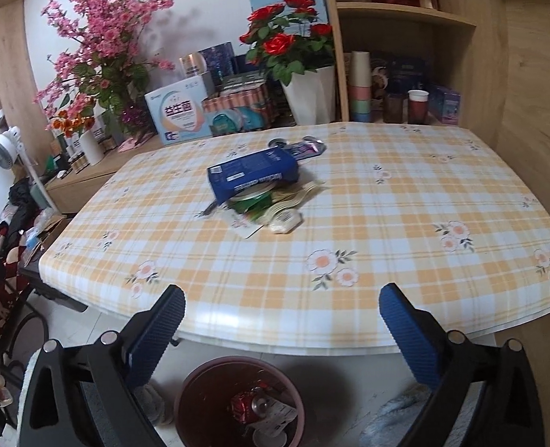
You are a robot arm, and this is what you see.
### depth of the surface at <305, 344>
a: 38.5 cm
b: 8.9 cm
c: 14.5 cm
d: 23.6 cm
d

### Tell me the depth offset from the surface at <425, 360> to the surface at <358, 163>.
a: 24.5 cm
b: 39.8 cm
c: 64.8 cm
b

### What is the depth value of the surface at <398, 180>?
a: 39.6 cm
b: 13.4 cm
c: 7.8 cm
d: 23.0 cm
a

### Quick one: depth of the surface at <157, 146>?
a: 93.2 cm
b: 49.3 cm
a

